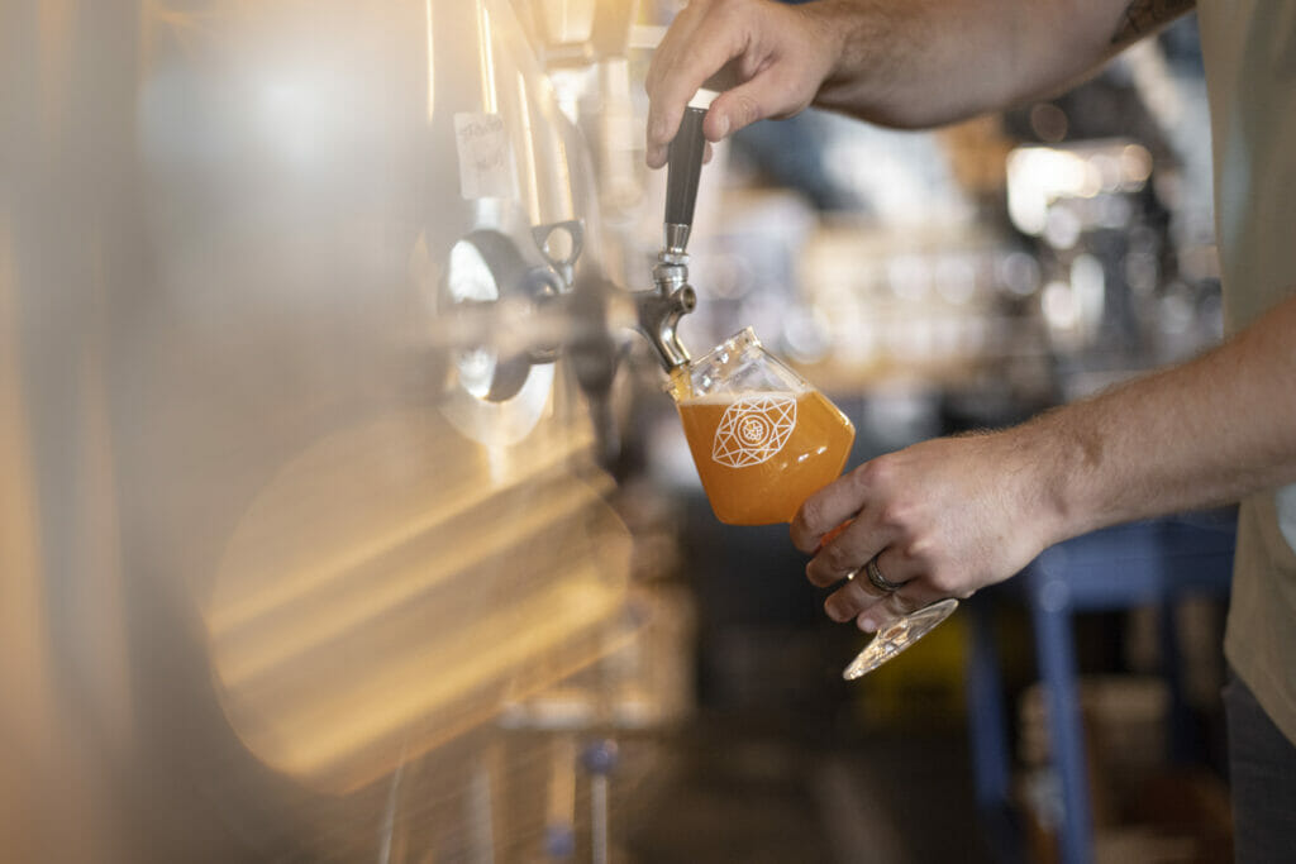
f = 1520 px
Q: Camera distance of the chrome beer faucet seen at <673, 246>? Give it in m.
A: 0.777 m
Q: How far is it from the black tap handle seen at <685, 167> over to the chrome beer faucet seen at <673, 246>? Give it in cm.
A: 4.3 cm
